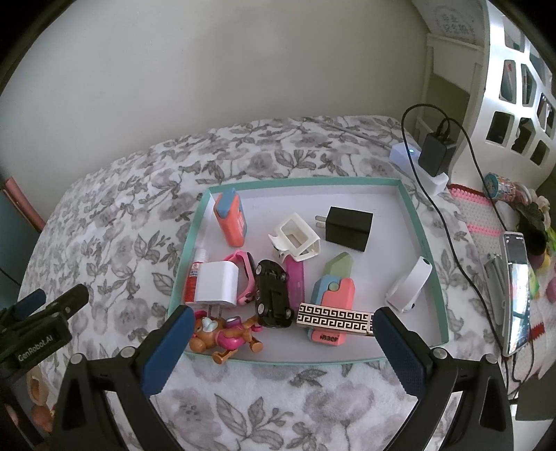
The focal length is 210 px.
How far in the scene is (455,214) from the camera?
10.27 inches

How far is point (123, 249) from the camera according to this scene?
11.92 inches

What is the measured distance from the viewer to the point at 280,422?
0.16 m

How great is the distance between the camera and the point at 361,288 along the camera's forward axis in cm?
22.3

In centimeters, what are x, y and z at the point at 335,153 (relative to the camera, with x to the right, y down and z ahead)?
(9.4, -16.1, 34.7)

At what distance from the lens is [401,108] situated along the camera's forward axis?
441 millimetres

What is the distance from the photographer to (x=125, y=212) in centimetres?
35.7

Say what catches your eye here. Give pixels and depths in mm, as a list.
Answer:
- patterned bar [335, 319]: 176 mm
- black toy car [273, 295]: 202 mm

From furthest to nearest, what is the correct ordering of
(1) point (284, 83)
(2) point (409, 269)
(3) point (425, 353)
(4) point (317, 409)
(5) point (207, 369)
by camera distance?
(1) point (284, 83), (2) point (409, 269), (5) point (207, 369), (4) point (317, 409), (3) point (425, 353)

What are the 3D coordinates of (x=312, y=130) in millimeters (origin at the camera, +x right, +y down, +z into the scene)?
(66, -248, 416)

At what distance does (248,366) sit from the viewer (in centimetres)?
19.3

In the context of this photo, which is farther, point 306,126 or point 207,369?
point 306,126

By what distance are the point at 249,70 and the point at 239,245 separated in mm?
452

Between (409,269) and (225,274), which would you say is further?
(409,269)

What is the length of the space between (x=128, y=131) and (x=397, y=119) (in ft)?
2.72

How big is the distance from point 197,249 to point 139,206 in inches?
8.80

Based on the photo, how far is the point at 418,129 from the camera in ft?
1.51

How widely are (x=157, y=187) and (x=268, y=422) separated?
43.7 cm
